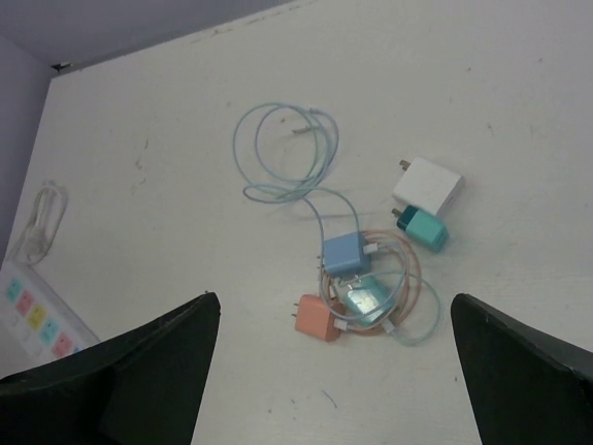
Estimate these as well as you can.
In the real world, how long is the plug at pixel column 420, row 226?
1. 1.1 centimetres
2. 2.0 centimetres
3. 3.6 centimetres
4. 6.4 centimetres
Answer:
4. 6.4 centimetres
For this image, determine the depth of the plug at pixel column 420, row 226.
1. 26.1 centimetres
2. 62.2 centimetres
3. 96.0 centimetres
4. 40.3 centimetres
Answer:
4. 40.3 centimetres
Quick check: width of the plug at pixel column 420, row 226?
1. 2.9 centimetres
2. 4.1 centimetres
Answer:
1. 2.9 centimetres
